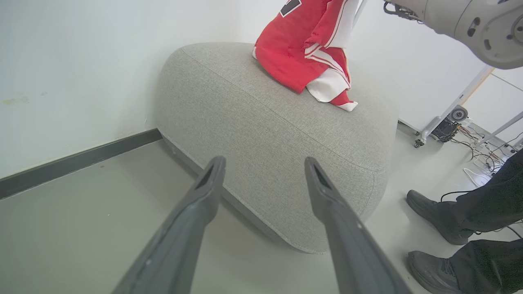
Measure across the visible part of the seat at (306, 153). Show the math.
Actual span: about 55.6 cm
Edges: (155, 122), (388, 171)
Apparent span = sqrt((388 - 155)^2 + (171 - 122)^2) = 238 px
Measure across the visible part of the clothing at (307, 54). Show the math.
Actual span: about 20.3 cm
Edges: (252, 53), (345, 55)
Apparent span = sqrt((345 - 252)^2 + (55 - 53)^2) = 93 px
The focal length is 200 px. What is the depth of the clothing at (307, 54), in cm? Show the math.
Depth = focal length * actual span / apparent span = 200 * 20.3 / 93 = 43.7 cm
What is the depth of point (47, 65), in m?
0.33
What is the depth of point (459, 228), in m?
0.72
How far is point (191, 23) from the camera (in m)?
0.51
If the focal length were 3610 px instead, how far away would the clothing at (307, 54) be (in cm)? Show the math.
Depth = focal length * actual span / apparent span = 3610 * 20.3 / 93 = 788.0 cm
